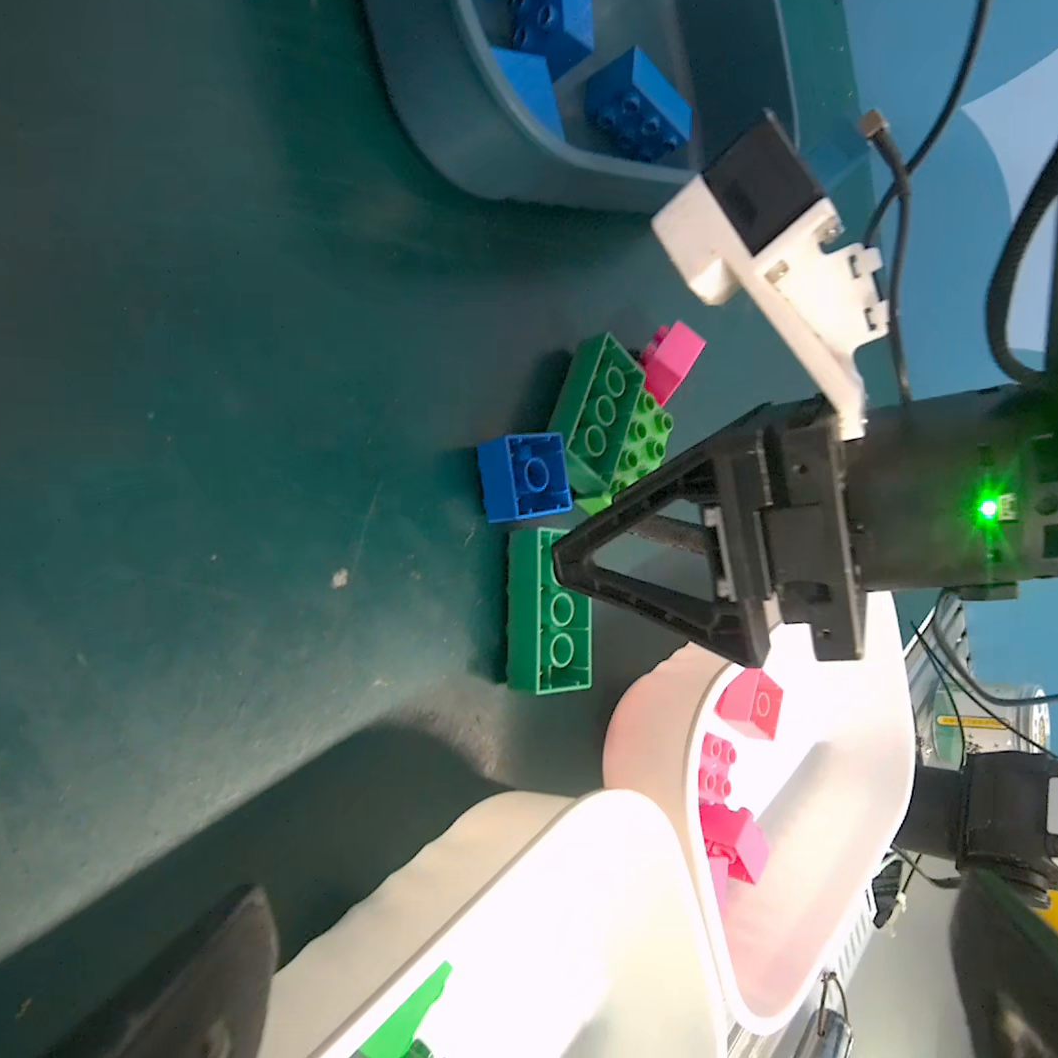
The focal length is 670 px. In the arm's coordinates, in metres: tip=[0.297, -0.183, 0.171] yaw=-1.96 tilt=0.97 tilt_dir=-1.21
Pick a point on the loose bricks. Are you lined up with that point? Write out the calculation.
Loose bricks: pixel (606, 420)
Spot straight below the gripper: (217, 734)
Gap right in the image ≈ 0.151 m
Gap up in the image ≈ 0.113 m
Image right, in the arm's axes = (cos(yaw), sin(yaw)) = (cos(-1.96), sin(-1.96)) = (-0.379, -0.925)
Image up, in the arm's axes = (-sin(yaw), cos(yaw)) = (0.925, -0.379)
Move = gap right × image right + gap up × image up = 0.151 × (-0.379, -0.925) + 0.113 × (0.925, -0.379) = (0.047, -0.183) m
Target = tip + move = (0.297, -0.183) + (0.047, -0.183) = (0.344, -0.366) m
Length of the move = √(0.047² + (-0.183)²) = 0.189 m
Lined up (within 0.02 m)? 0.189 ≥ 0.02, so no
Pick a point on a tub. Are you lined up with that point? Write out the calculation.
Tub: pixel (456, 140)
Spot straight below the gripper: (217, 734)
Gap right in the image ≈ 0.056 m
Gap up in the image ≈ 0.193 m
Image right, in the arm's axes = (cos(yaw), sin(yaw)) = (cos(-1.96), sin(-1.96)) = (-0.379, -0.925)
Image up, in the arm's axes = (-sin(yaw), cos(yaw)) = (0.925, -0.379)
Move = gap right × image right + gap up × image up = 0.056 × (-0.379, -0.925) + 0.193 × (0.925, -0.379) = (0.157, -0.125) m
Target = tip + move = (0.297, -0.183) + (0.157, -0.125) = (0.454, -0.308) m
Length of the move = √(0.157² + (-0.125)²) = 0.201 m
Lined up (within 0.02 m)? 0.201 ≥ 0.02, so no
